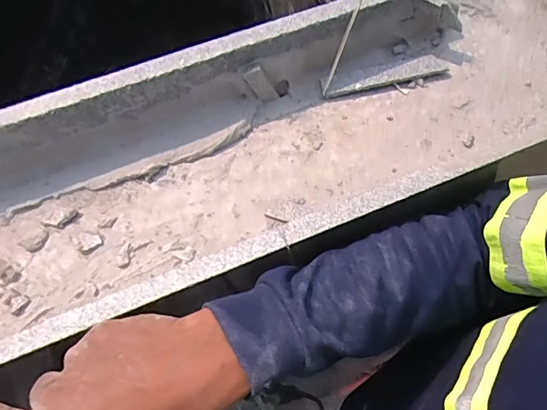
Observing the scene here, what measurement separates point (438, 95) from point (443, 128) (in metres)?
0.04

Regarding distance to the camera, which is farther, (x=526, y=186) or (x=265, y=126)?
(x=265, y=126)

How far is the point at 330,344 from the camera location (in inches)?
11.43

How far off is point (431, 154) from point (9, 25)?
5.029 ft

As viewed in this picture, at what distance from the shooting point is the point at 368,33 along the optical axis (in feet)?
1.46

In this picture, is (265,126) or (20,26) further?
(20,26)

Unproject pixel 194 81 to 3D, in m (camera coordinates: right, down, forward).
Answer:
(-0.067, -0.110, 0.434)

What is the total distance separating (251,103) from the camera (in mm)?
462

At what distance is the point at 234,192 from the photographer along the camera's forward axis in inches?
17.03

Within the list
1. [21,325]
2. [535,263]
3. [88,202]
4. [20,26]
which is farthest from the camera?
[20,26]

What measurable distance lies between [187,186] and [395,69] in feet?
0.76

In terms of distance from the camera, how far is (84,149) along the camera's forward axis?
456 mm

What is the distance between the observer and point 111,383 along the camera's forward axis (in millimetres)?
278

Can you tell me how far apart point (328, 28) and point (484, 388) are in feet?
1.07

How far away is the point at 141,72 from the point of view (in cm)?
41.9

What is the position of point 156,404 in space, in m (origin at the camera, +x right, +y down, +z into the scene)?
(-0.061, 0.109, 0.269)

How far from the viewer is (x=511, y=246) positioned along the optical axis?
11.64 inches

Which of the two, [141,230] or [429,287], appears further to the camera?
[141,230]

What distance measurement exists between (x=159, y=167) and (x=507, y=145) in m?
0.30

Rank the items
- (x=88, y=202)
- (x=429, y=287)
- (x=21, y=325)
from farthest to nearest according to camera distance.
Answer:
(x=88, y=202), (x=21, y=325), (x=429, y=287)

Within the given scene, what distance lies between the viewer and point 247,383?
0.27 meters

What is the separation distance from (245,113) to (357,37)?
13.2cm

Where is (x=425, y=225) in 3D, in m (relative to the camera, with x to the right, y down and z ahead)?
(0.115, 0.016, 0.337)
